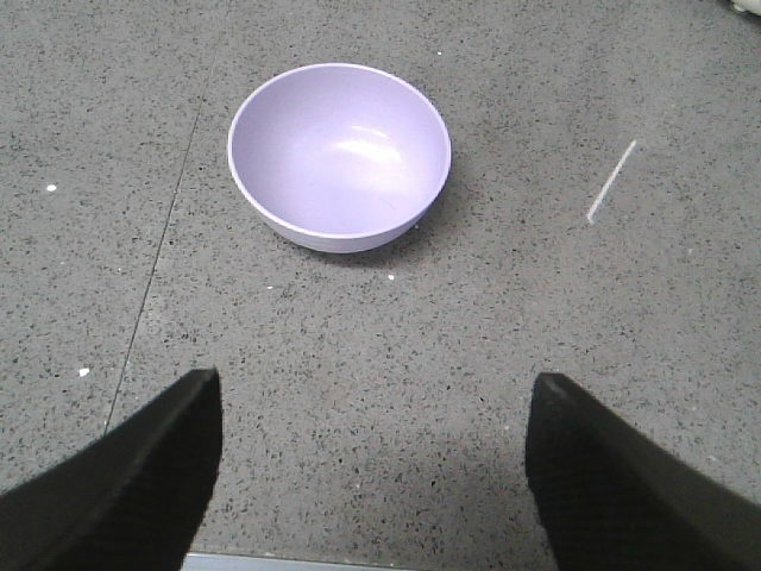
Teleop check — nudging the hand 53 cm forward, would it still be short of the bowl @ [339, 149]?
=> No
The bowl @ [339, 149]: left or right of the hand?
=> Left
